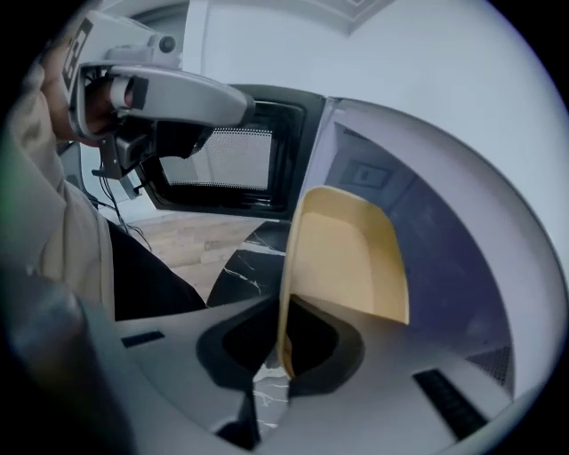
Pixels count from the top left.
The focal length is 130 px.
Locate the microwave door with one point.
<232, 155>
